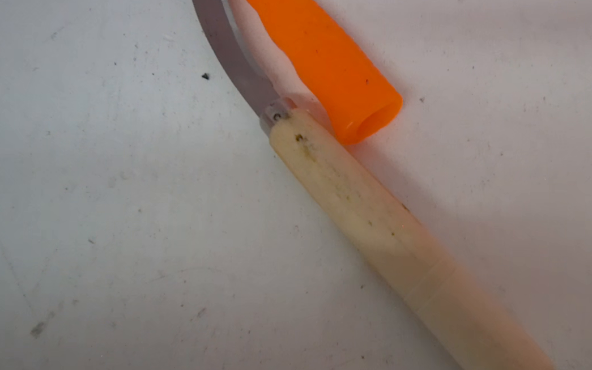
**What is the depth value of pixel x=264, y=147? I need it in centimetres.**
roughly 17 centimetres

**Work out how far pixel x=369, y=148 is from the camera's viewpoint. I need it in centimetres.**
roughly 16 centimetres

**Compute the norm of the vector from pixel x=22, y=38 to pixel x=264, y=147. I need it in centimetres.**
roughly 12 centimetres

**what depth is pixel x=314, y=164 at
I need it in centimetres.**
roughly 14 centimetres

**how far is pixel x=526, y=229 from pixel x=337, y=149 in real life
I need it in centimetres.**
roughly 8 centimetres

